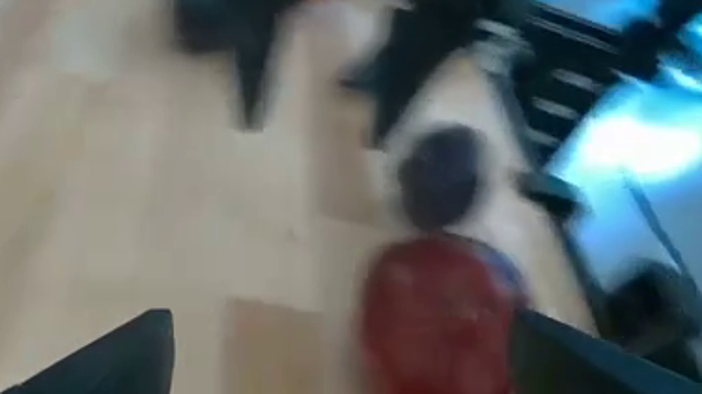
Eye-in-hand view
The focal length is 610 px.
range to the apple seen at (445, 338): 9.8 in.
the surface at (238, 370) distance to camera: 10.4 in.
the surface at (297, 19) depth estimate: 21.0 in.
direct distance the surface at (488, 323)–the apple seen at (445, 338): 0.7 in.
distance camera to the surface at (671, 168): 115.4 in.
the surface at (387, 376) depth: 10.0 in.
